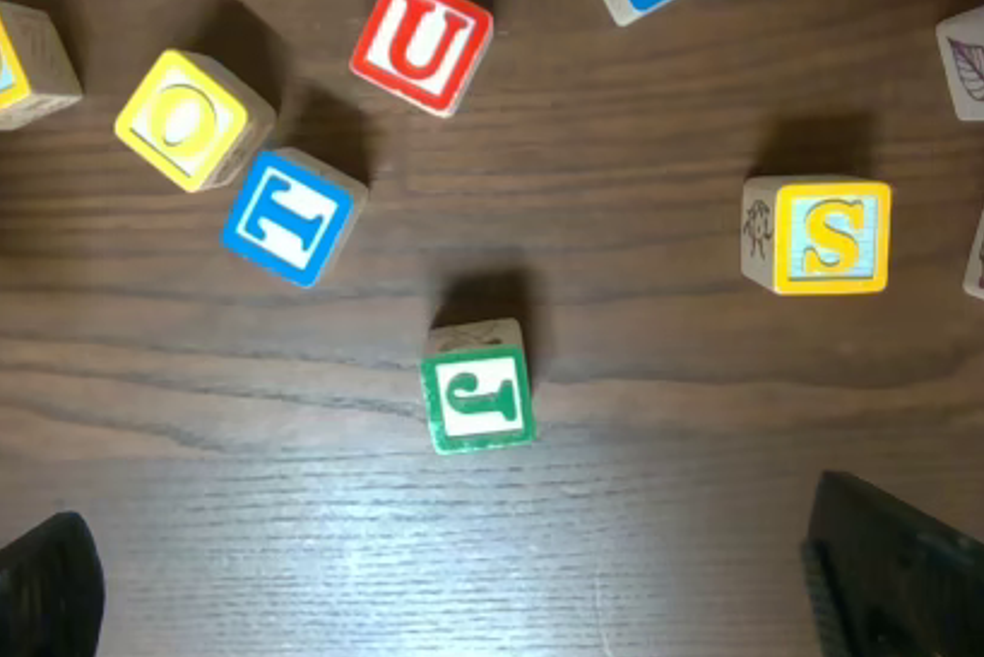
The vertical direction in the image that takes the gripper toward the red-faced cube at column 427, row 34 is up.
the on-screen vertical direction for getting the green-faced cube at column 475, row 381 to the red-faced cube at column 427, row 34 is up
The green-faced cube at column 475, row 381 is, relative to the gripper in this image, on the right.
